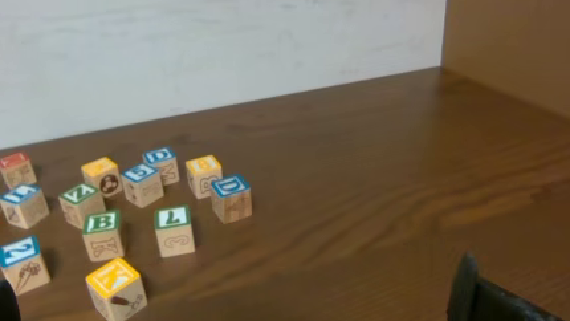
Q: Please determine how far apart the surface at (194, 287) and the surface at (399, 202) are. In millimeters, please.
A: about 213 mm
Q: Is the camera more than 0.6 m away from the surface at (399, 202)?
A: no
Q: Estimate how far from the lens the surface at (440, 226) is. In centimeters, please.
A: about 39.5 cm
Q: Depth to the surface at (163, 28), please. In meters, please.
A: about 0.558 m
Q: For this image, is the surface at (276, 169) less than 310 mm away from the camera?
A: no
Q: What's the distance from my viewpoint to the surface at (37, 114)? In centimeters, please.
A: about 53.6 cm
